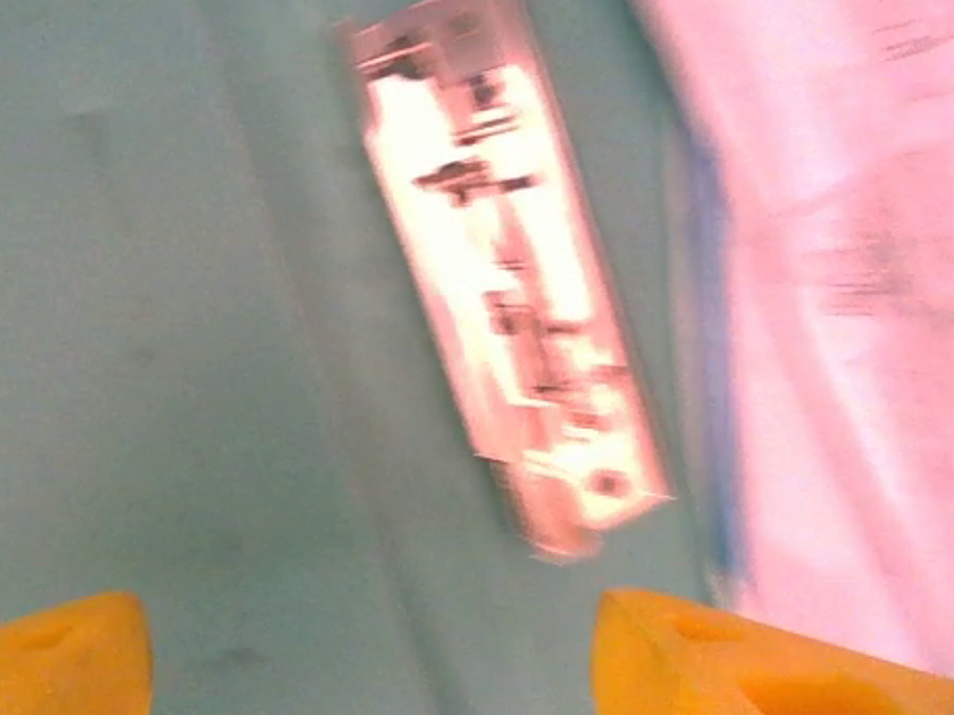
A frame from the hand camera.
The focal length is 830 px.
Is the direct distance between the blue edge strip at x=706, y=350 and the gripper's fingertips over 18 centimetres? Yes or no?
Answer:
no
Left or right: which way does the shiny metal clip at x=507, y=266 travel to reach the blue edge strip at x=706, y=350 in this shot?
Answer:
right
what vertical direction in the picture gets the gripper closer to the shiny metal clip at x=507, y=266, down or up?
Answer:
up
